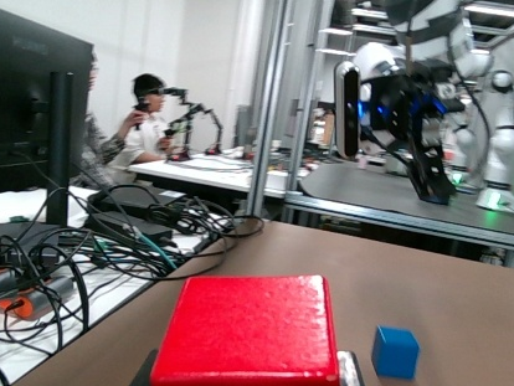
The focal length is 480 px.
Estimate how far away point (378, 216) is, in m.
2.007
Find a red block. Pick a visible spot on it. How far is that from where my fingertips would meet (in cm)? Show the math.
Where the fingertips would meet: at (252, 375), depth ~ 16.4 cm
Red block: at (246, 369), depth ~ 12.3 cm
Forward = object depth - fingertip depth = 12.3 - 16.4 = -4.1 cm
Right of the fingertips ~ 0.1 cm
Down from the fingertips ~ -1.7 cm
Distance = sqrt(forward**2 + right**2 + down**2) = sqrt((-4.1)**2 + 0.1**2 + (-1.7)**2) = 4.4 cm
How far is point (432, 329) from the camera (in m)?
0.822
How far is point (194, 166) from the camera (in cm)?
249.8
